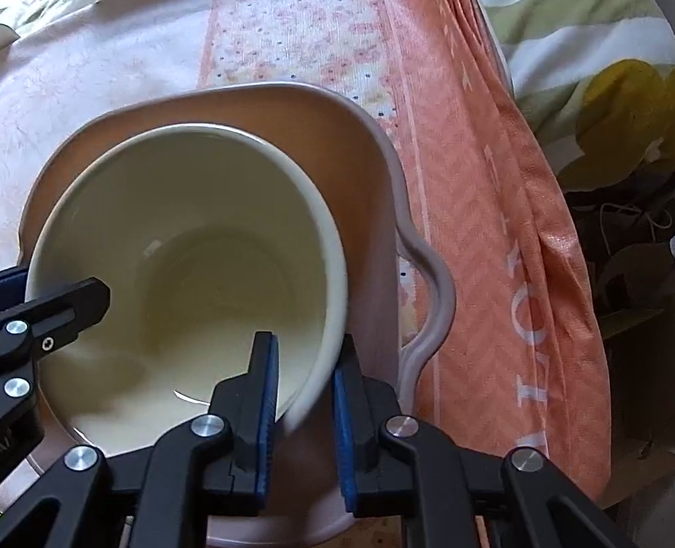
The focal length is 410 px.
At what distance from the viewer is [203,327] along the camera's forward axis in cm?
14.9

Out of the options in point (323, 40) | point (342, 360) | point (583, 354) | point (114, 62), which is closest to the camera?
point (342, 360)

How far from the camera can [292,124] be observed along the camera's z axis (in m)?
0.124

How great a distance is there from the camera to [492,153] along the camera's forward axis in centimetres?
15.0

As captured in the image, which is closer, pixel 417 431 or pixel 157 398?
pixel 417 431

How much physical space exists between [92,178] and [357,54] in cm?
14.4

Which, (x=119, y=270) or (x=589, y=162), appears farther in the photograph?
(x=589, y=162)

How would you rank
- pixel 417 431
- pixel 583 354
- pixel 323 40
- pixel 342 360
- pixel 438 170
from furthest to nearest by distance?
pixel 323 40 > pixel 438 170 > pixel 583 354 > pixel 342 360 > pixel 417 431

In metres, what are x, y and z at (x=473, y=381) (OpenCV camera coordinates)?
(0.053, 0.042, 0.151)

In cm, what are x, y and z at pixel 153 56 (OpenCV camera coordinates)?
(-11.7, -14.0, 22.1)

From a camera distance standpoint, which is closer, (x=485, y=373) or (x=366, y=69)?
(x=485, y=373)

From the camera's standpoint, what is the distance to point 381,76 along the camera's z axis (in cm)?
18.7

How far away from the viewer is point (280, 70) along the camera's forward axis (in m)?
0.197

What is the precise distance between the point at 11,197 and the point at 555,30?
542mm

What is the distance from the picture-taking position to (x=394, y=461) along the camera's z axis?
7.4cm

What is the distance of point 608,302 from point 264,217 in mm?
691

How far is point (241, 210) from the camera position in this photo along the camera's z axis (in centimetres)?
13.4

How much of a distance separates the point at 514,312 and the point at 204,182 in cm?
12.6

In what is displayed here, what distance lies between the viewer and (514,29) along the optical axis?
1.210ft

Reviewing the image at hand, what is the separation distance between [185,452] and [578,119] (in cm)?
46.4

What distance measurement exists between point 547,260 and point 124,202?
0.150m

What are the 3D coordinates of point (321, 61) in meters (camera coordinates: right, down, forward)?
(-0.007, -0.109, 0.194)

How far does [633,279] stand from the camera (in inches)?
22.56
